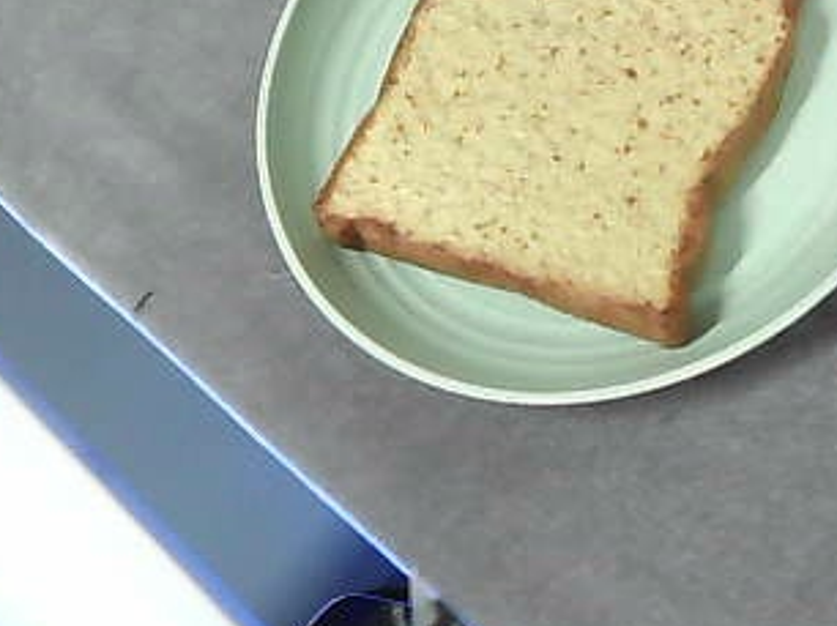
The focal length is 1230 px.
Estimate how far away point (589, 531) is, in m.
0.336
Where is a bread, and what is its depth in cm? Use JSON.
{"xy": [594, 53], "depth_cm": 35.4}
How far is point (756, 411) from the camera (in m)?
0.328
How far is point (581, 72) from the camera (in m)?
0.354
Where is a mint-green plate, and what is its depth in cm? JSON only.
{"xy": [830, 176], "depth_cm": 33.8}
